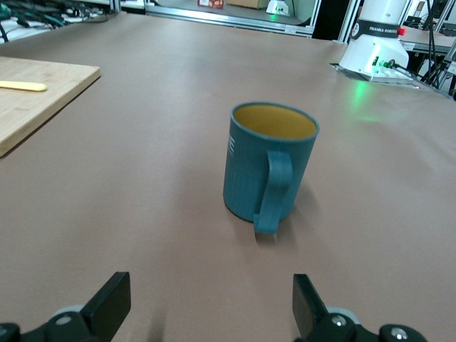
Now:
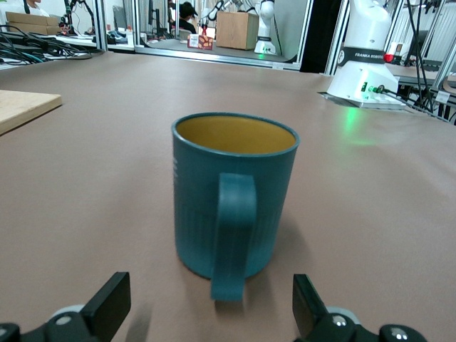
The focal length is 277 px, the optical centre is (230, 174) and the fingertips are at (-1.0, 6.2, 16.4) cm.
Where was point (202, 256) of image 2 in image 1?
[247, 206]
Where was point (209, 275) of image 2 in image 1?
[251, 219]
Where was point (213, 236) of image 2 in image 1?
[257, 193]
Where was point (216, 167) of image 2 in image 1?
[264, 147]
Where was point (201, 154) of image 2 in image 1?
[253, 137]
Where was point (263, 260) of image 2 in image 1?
[287, 210]
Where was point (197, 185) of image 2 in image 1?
[249, 158]
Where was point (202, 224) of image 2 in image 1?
[250, 184]
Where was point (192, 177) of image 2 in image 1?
[245, 152]
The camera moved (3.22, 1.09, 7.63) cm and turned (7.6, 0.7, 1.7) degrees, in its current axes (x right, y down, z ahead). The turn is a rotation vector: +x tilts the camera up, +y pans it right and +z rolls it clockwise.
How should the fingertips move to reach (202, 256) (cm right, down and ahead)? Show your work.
In image 1: (247, 206)
Lens distortion: small
With the camera's turn undone = (247, 206) rotated by (-7.6, -0.7, -1.7) degrees = (245, 244)
Shift in x = 245 - 202 = 43 px
Pixels from centre = 245 - 230 = 15 px
Depth = (focal length * move right - pixels from centre * move ahead) / shift = (277 * 3.22 - 15 * 7.63) / 43 = (891.94 - 114.45) / 43 = 777.49 / 43 = 18.1 cm
Right of the camera = (x - centre x) * depth / focal length = (202 - 230) * 18.1 / 277 = -1.8 cm
Down from the camera = (y - centre y) * depth / focal length = (256 - 174) * 18.1 / 277 = 5.4 cm
Offset = (right, down, depth) - fingertips = (-1.8, 5.4, 18.1) - (-1.0, 6.2, 16.4) = (-0.8, -0.8, 1.7) cm
Would closing now pinch that exact spot? no
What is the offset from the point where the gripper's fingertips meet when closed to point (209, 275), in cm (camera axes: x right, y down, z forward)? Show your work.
In image 1: (251, 219)
Lens distortion: small
With the camera's turn undone = (251, 219) rotated by (-7.6, -0.7, -1.7) degrees = (250, 257)
Shift in x = 250 - 209 = 41 px
Pixels from centre = 250 - 230 = 20 px
Depth = (focal length * move right - pixels from centre * move ahead) / shift = (277 * 3.22 - 20 * 7.63) / 41 = (891.94 - 152.6) / 41 = 739.34 / 41 = 18.0 cm
Right of the camera = (x - centre x) * depth / focal length = (209 - 230) * 18.0 / 277 = -1.4 cm
Down from the camera = (y - centre y) * depth / focal length = (275 - 174) * 18.0 / 277 = 6.6 cm
Offset = (right, down, depth) - fingertips = (-1.4, 6.6, 18.0) - (-1.0, 6.2, 16.4) = (-0.4, 0.4, 1.6) cm
Would closing now pinch that exact spot? no
